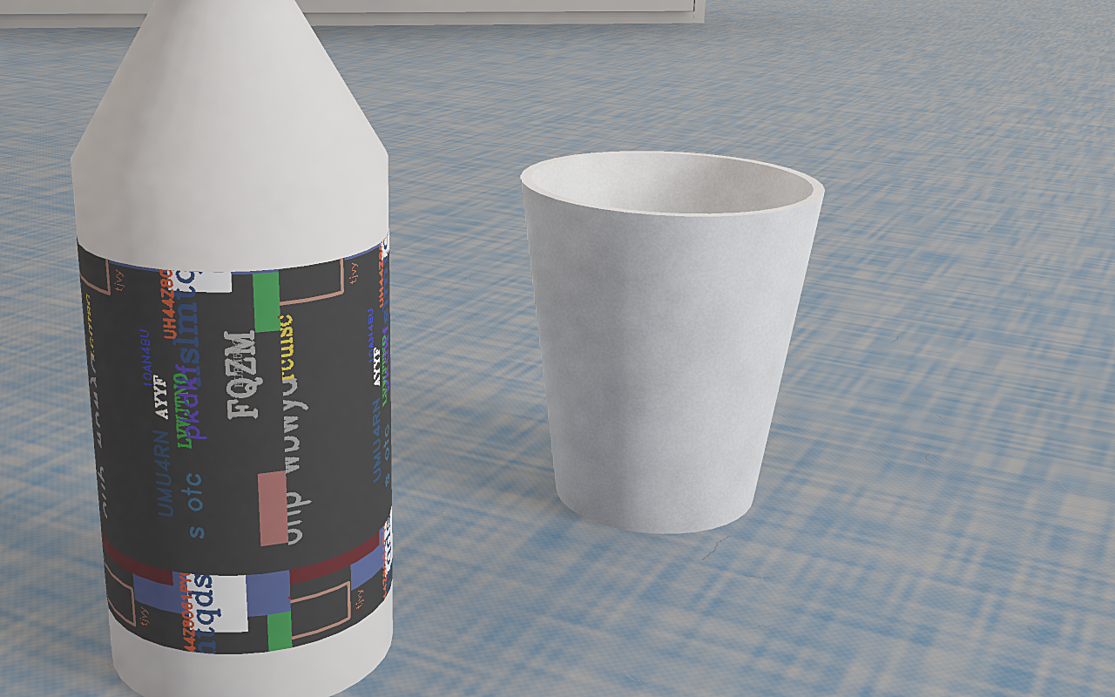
Q: Of the spot at pixel (388, 156) and the spot at pixel (471, 528), which sits deeper in the scene?
A: Of the spot at pixel (388, 156) and the spot at pixel (471, 528), the more remote from the camera is the spot at pixel (388, 156).
Q: Work out which of the cup at (664, 326) and the spot at pixel (311, 334) is closer to the camera.
A: Of the spot at pixel (311, 334) and the cup at (664, 326), the one nearer the lens is the spot at pixel (311, 334).
Q: please estimate depth for the spot at pixel (483, 678)
A: The photo places the spot at pixel (483, 678) at a depth of 32.1 cm.
